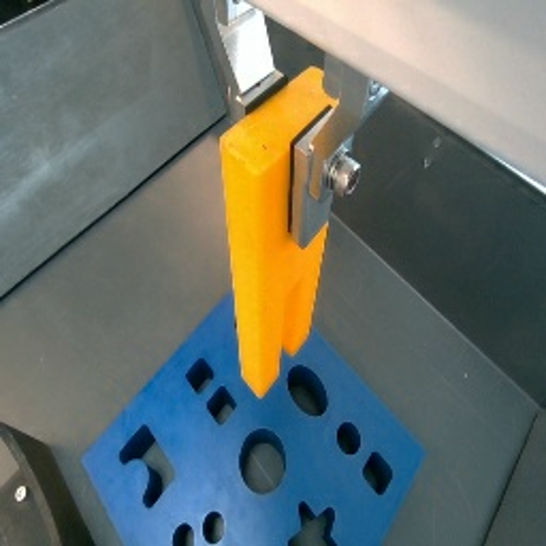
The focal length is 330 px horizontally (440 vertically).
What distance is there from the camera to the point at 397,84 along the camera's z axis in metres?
0.071

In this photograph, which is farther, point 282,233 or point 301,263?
point 301,263

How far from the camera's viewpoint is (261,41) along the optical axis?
120 millimetres

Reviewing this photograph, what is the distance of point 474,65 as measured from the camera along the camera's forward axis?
61 millimetres

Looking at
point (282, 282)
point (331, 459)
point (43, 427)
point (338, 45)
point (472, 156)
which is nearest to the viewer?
point (338, 45)

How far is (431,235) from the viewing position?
0.394 meters

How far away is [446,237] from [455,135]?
89 millimetres

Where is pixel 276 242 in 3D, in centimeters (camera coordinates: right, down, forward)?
(0.4, -1.0, 14.1)

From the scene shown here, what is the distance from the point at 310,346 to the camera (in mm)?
352

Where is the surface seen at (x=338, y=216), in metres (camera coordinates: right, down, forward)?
(0.103, -0.061, 0.484)

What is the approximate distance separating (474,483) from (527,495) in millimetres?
43

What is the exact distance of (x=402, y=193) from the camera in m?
0.401

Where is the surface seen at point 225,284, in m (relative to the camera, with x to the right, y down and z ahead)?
(-0.055, 0.012, 0.440)

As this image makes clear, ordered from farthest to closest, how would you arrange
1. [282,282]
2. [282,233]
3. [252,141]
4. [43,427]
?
[43,427] > [282,282] > [282,233] > [252,141]

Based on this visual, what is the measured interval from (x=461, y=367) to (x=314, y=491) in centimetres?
22.2

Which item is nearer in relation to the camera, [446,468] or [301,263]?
[301,263]

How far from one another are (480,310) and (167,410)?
1.173 feet

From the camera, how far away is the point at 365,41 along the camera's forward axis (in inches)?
2.83

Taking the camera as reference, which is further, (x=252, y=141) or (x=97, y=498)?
(x=97, y=498)

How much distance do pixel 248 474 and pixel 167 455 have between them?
0.290 ft

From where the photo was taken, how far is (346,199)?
46.2 cm

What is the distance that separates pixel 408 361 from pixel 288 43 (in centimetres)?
33.5

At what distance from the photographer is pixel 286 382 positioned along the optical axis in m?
0.337
